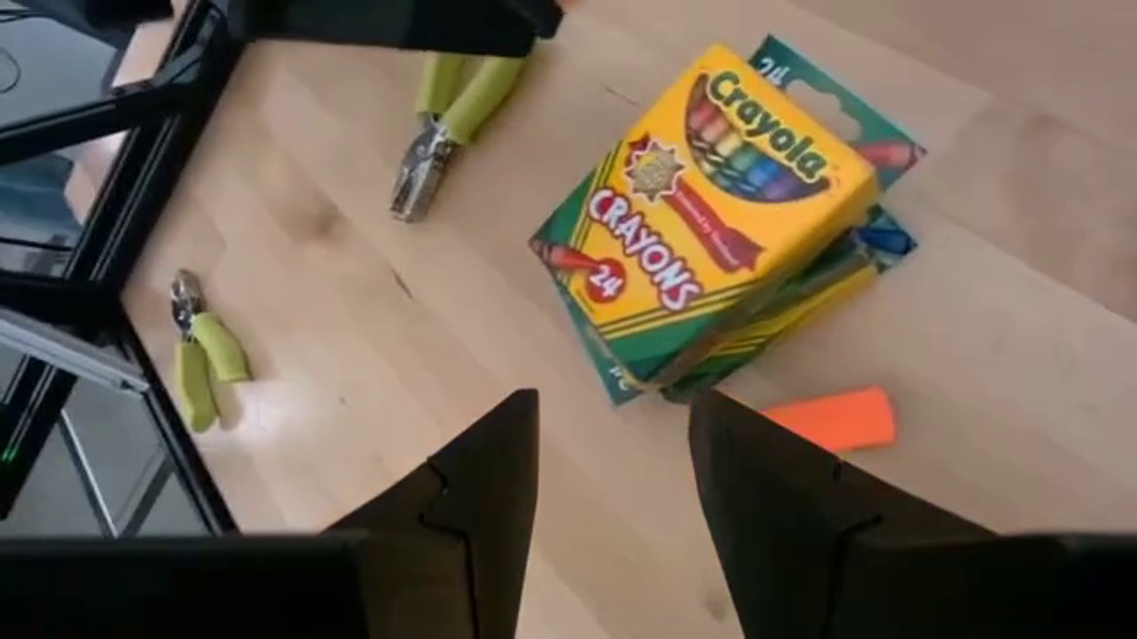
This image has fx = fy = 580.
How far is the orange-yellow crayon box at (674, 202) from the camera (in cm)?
20.1
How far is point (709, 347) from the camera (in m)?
0.202
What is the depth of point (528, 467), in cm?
8.9
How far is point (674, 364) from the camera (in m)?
0.194
